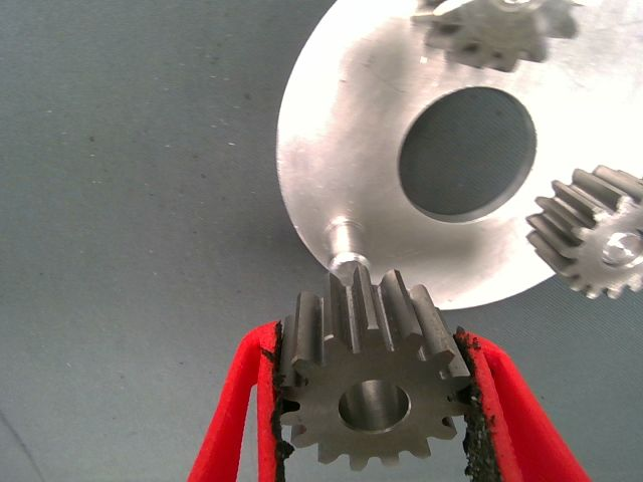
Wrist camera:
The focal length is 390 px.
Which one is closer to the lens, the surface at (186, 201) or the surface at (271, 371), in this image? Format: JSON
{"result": "surface at (271, 371)"}
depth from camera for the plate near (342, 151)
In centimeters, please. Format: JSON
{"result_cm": 14.0}
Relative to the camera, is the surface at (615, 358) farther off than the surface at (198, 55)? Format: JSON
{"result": true}
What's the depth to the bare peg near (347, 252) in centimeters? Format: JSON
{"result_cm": 14.9}
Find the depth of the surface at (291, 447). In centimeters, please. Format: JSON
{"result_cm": 7.3}
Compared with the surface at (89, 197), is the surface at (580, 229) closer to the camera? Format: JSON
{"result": true}
